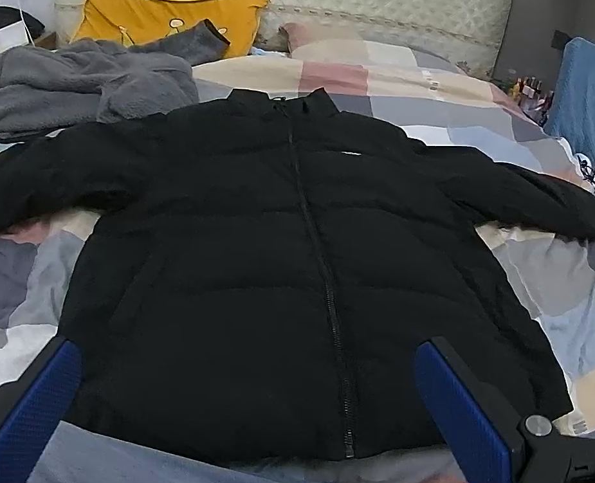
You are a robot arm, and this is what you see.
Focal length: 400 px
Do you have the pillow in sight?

Yes.

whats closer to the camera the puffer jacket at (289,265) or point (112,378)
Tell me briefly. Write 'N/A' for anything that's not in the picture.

I'd say point (112,378).

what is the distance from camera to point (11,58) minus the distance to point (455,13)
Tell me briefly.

That's about -487 mm.

